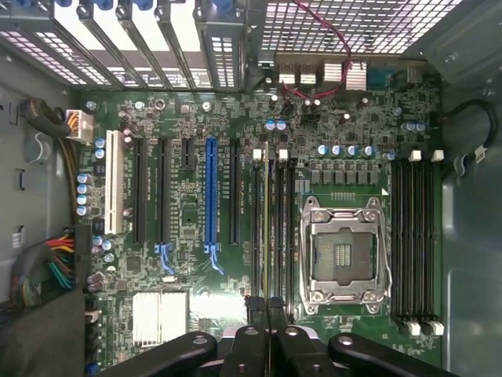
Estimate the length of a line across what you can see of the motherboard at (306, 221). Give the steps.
True span ~ 30.9 cm
Opposite edges: (89, 223), (440, 220)
Span in the image = sqrt((440 - 89)**2 + (223 - 220)**2) = 351 px
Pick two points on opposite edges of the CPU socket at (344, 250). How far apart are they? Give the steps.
True span ~ 8.2 cm
Opposite edges: (344, 208), (345, 303)
Span in the image = sqrt((345 - 344)**2 + (303 - 208)**2) = 95 px
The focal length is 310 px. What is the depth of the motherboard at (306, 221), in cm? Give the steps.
Depth = focal length * true span / span in the image = 310 * 30.9 / 351 = 27.3 cm
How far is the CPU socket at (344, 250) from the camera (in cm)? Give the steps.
Depth = focal length * true span / span in the image = 310 * 8.2 / 95 = 26.8 cm
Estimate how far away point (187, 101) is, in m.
0.271
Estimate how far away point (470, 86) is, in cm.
23.0
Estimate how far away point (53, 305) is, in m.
0.204
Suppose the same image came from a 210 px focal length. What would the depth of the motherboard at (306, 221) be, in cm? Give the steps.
Depth = focal length * true span / span in the image = 210 * 30.9 / 351 = 18.5 cm
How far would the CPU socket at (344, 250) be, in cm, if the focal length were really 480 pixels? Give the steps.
Depth = focal length * true span / span in the image = 480 * 8.2 / 95 = 41.4 cm
